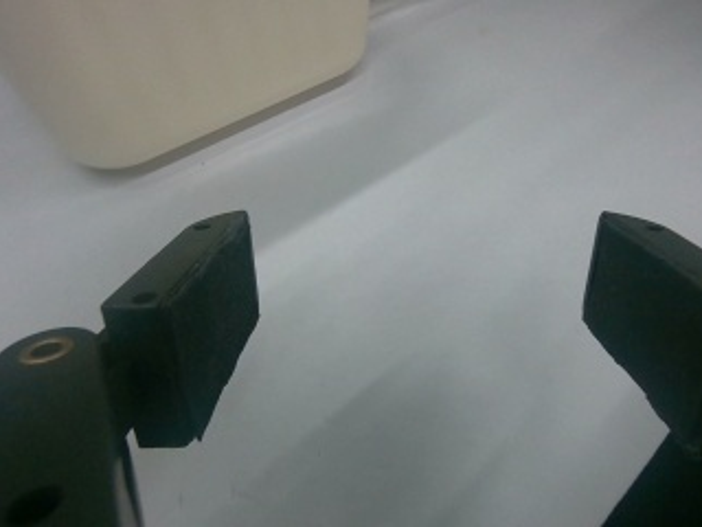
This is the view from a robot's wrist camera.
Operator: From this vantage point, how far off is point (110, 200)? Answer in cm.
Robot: 18.2 cm
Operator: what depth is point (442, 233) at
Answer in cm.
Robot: 16.6 cm
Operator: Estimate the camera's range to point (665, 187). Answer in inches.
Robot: 6.8 in
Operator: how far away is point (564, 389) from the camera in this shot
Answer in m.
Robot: 0.130 m
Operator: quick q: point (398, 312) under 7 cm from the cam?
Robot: No
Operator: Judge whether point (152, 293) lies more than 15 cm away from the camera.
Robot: No
